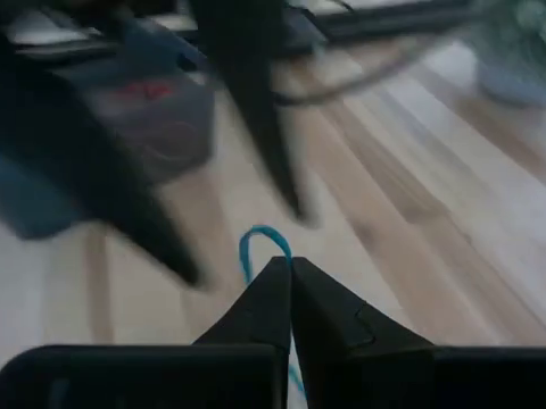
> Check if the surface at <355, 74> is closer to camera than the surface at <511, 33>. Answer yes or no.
no
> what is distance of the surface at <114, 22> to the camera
36.6 centimeters
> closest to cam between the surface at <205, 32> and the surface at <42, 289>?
the surface at <205, 32>
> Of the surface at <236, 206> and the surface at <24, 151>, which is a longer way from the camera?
the surface at <236, 206>
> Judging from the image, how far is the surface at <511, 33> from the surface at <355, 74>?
15.5 centimeters
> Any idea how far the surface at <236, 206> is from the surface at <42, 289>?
14.8 centimeters
